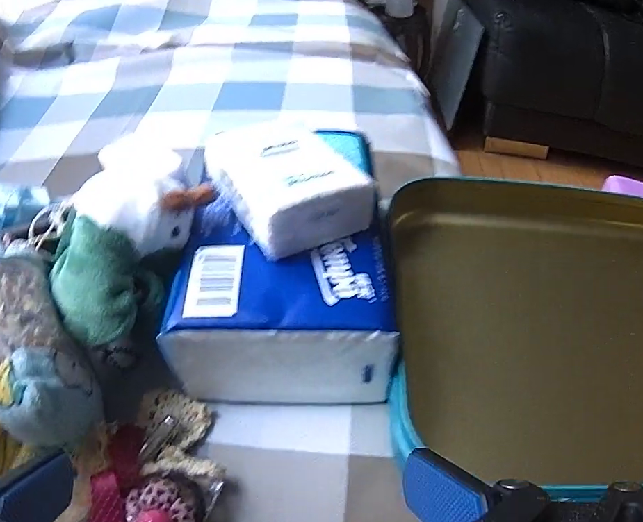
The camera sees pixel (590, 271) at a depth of 0.31 m.
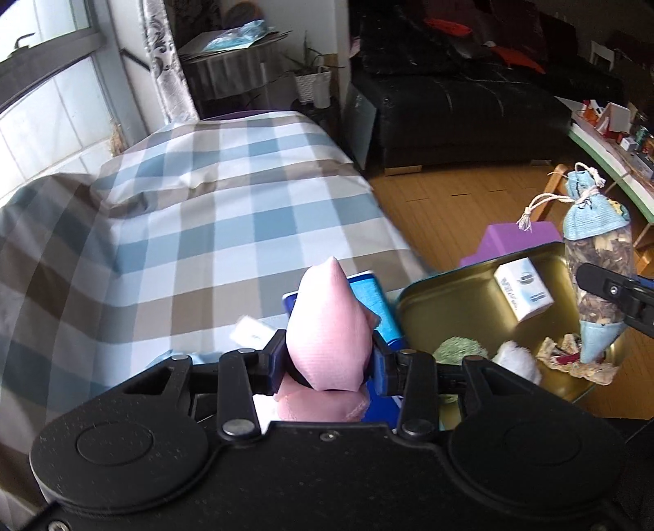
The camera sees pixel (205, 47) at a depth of 0.63 m.
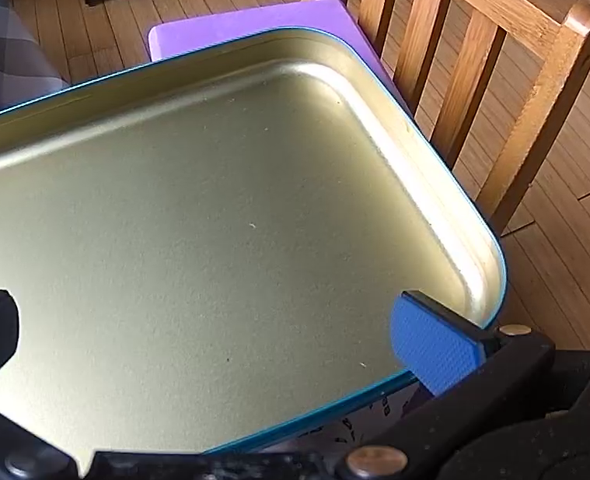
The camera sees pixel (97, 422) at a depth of 0.23 m.
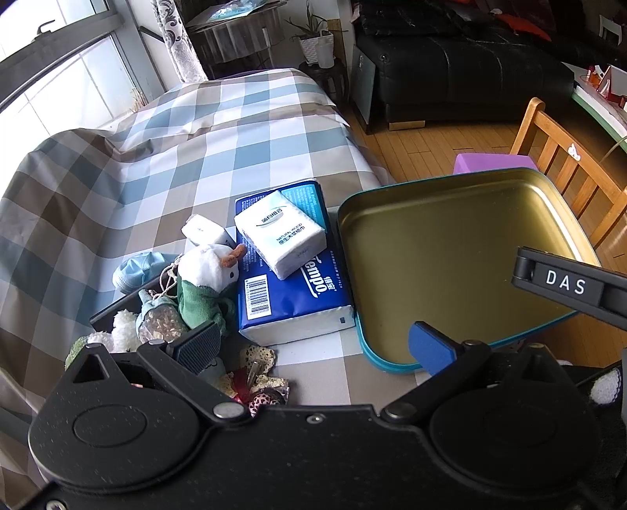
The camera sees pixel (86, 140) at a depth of 0.43 m.
